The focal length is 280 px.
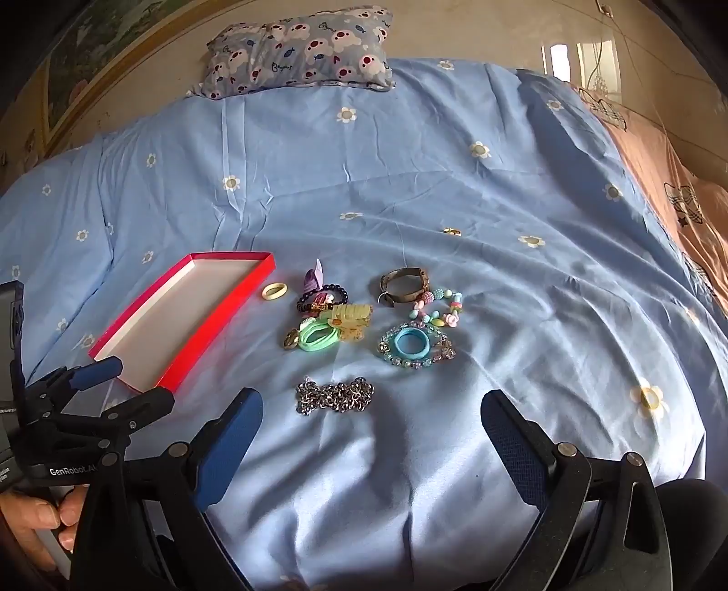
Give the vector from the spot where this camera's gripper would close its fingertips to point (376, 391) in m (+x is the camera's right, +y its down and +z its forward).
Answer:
(0.004, 0.026, 0.083)

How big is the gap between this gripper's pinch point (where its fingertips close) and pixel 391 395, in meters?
0.08

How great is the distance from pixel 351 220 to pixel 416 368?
358 mm

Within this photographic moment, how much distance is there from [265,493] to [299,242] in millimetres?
390

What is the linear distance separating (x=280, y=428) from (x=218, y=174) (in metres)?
0.64

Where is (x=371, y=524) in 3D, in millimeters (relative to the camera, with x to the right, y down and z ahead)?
(1, 129, 134)

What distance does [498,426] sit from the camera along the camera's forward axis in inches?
3.61

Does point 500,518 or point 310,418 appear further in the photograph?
point 310,418

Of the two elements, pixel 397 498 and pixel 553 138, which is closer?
pixel 397 498

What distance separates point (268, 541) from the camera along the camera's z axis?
0.13m

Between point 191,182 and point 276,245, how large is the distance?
1.251ft

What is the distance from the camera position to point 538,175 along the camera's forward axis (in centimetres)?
49.1

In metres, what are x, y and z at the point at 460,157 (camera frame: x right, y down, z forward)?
(0.199, -0.342, 0.529)

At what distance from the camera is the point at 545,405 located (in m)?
0.17

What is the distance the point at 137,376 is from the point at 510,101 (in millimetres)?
940

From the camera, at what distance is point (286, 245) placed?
0.46 m

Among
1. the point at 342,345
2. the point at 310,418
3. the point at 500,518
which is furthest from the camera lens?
the point at 342,345

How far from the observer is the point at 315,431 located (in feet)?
0.63

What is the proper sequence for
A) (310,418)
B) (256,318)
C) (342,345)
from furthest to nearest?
(256,318) > (342,345) > (310,418)

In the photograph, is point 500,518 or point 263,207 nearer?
point 500,518

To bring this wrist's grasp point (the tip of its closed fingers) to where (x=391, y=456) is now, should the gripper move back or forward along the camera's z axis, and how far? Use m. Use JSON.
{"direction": "forward", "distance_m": 0.036}

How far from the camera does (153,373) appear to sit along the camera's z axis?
26.3 cm

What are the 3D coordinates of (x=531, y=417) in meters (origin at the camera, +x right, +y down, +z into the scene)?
(0.119, 0.078, 0.171)

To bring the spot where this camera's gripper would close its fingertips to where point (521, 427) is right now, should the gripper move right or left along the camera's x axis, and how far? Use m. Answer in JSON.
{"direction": "right", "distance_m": 0.049}

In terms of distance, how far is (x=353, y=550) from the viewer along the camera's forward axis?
12.5cm

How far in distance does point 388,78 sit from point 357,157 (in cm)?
24.0
